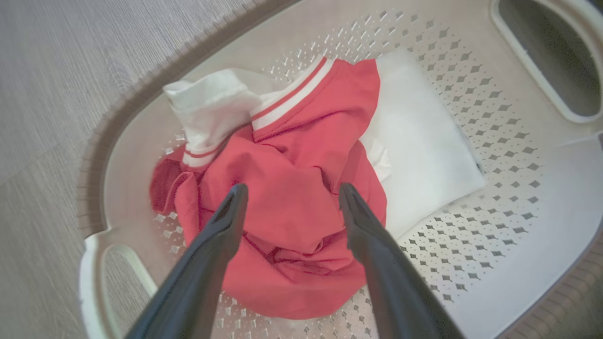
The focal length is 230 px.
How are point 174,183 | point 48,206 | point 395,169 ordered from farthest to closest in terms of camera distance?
point 48,206
point 395,169
point 174,183

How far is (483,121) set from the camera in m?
0.194

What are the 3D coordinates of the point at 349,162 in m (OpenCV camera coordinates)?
(0.040, 0.001, 0.182)

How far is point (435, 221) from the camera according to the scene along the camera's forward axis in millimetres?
229

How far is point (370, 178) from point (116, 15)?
1.298ft

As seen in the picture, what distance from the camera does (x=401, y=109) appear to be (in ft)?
0.757

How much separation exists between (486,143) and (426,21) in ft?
0.390

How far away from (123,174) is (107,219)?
0.091 feet

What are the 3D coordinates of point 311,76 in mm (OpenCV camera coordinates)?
(9, -66, 176)

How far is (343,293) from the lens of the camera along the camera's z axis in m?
0.191

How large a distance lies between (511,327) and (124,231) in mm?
229

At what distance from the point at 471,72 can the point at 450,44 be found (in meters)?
0.028

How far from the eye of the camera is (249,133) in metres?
0.172

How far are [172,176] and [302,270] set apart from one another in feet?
0.403

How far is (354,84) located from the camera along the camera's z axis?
0.177m

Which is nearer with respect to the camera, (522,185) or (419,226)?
(522,185)

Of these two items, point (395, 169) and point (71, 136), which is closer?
point (395, 169)

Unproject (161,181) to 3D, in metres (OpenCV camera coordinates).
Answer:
(-0.102, 0.015, 0.169)

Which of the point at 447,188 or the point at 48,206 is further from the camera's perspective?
the point at 48,206

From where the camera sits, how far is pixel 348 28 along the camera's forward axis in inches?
6.97

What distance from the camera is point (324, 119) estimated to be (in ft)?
0.557

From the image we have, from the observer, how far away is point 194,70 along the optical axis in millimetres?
135

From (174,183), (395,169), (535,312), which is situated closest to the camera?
(535,312)
